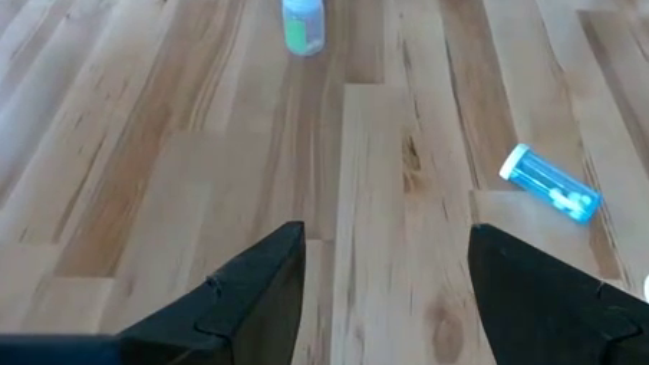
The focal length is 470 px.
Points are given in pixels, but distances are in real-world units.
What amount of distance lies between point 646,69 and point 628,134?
85mm

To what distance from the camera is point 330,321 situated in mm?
265

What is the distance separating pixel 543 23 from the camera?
41.2 cm

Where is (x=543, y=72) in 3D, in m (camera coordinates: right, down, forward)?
(0.184, -0.092, 0.375)

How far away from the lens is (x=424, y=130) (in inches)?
13.49

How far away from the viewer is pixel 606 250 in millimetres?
281

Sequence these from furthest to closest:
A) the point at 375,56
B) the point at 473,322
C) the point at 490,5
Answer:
the point at 490,5, the point at 375,56, the point at 473,322

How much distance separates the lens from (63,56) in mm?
404

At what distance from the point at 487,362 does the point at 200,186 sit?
20.9 centimetres

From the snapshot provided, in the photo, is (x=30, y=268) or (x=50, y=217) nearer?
(x=30, y=268)

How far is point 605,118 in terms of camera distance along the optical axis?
1.125 ft

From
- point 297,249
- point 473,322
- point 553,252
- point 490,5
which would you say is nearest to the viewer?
point 297,249

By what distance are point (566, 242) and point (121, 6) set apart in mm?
431

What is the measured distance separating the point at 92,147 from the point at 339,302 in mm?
213

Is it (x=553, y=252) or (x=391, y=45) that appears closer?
(x=553, y=252)

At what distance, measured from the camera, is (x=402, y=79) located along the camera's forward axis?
0.374 metres

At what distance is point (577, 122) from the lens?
0.342 meters

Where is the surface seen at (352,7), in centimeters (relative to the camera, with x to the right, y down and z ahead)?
(2.7, -16.5, 43.2)

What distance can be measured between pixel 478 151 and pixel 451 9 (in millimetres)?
173

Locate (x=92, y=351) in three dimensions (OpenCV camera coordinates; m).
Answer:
(-0.017, 0.012, 0.036)

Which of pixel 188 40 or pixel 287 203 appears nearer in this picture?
pixel 287 203

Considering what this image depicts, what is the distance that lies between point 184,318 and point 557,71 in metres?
0.395

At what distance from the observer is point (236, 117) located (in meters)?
0.357
